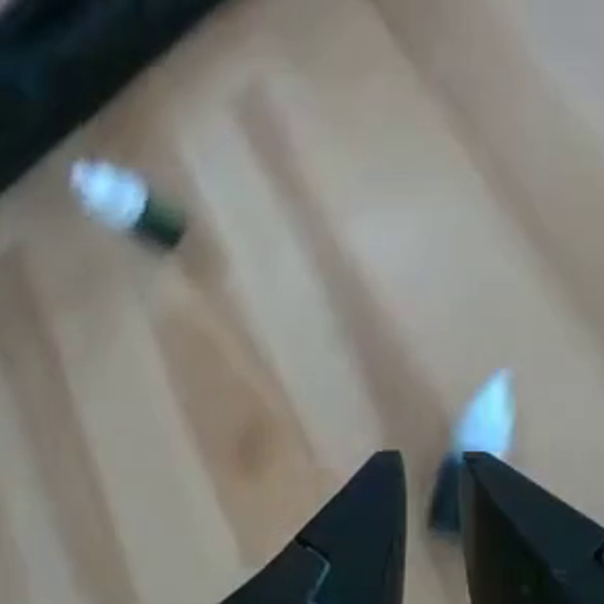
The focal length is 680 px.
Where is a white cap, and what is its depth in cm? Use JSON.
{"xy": [111, 191], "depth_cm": 24.0}
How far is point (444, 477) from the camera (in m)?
0.209
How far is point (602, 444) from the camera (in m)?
0.195
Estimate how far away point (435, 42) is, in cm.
24.7
